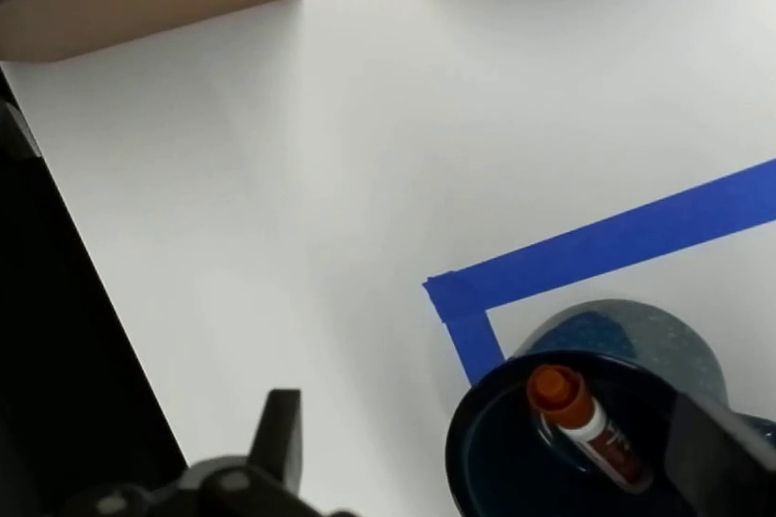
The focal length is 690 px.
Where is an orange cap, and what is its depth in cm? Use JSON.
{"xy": [559, 395], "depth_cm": 22.7}
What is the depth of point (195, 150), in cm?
40.6
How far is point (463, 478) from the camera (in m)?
0.276
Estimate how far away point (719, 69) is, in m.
0.267
